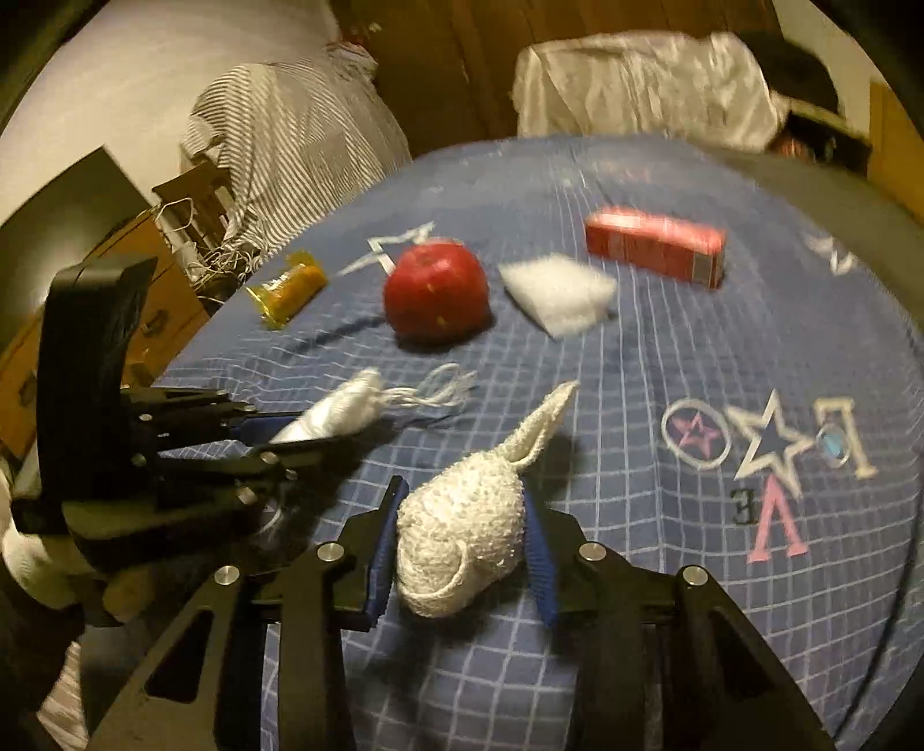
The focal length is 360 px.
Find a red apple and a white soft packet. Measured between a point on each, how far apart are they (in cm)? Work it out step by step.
Red apple: pixel (436, 295), depth ≈ 21.3 cm
White soft packet: pixel (558, 292), depth ≈ 21.1 cm
Gap across the image ≈ 7.6 cm
Depth gap = 21.3 - 21.1 = 0.2 cm
Straight-line distance = √(gap across the image² + depth gap²) = √(7.6² + 0.2²) = 7.6 cm
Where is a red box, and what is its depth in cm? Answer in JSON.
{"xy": [656, 243], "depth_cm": 24.5}
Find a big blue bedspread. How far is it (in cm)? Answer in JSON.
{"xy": [636, 463], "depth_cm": 14.4}
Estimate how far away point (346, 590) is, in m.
0.066
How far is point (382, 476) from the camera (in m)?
0.172
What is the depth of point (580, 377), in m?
0.187
